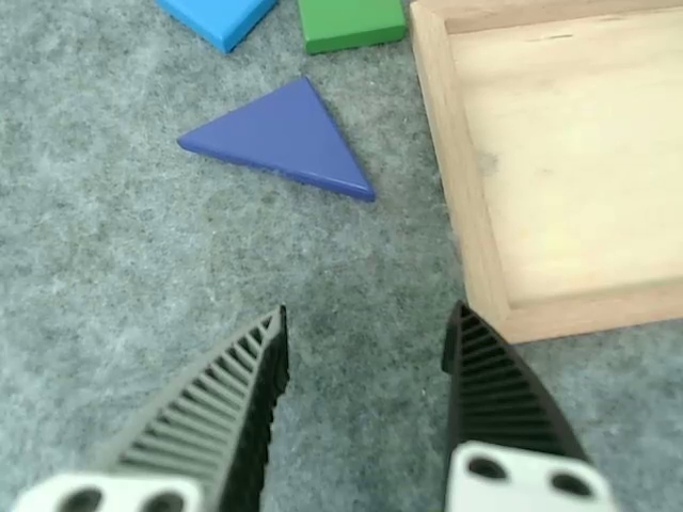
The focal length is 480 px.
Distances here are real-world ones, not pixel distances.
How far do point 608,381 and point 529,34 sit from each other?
0.096 metres

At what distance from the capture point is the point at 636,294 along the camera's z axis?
0.117 meters

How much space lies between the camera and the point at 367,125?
5.28 inches

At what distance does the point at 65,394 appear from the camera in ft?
0.379

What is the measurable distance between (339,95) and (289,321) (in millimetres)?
65

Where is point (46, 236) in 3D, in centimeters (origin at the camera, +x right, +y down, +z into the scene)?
(-7.3, -0.4, 12.5)

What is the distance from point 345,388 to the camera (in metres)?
0.115

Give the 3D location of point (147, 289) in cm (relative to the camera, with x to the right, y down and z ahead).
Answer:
(-4.6, 1.0, 12.2)

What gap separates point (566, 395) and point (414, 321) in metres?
0.039

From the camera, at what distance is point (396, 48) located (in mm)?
140

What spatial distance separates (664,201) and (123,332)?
144 mm

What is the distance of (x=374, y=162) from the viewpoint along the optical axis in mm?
131

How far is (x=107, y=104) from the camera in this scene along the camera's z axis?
0.439 feet

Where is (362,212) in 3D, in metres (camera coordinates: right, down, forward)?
(0.009, -0.010, 0.127)

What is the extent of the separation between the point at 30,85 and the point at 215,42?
5.2 cm

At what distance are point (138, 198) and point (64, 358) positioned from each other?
0.142 feet

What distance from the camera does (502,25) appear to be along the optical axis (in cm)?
14.0

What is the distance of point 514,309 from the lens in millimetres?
116
